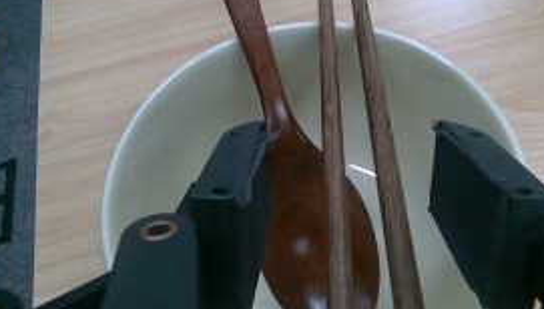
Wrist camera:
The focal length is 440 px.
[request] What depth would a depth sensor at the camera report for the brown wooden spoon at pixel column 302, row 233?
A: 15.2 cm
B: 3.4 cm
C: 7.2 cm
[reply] A: 15.2 cm
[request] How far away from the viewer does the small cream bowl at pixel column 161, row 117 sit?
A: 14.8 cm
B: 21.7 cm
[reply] A: 14.8 cm
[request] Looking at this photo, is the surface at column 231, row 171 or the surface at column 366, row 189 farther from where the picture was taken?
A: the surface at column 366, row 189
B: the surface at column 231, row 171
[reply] A: the surface at column 366, row 189
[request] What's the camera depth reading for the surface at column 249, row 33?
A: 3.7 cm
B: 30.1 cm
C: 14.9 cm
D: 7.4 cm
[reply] C: 14.9 cm
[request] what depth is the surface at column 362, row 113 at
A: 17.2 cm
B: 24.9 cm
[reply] A: 17.2 cm
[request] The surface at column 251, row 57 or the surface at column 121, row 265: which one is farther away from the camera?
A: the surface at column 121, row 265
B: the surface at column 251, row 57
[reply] B: the surface at column 251, row 57
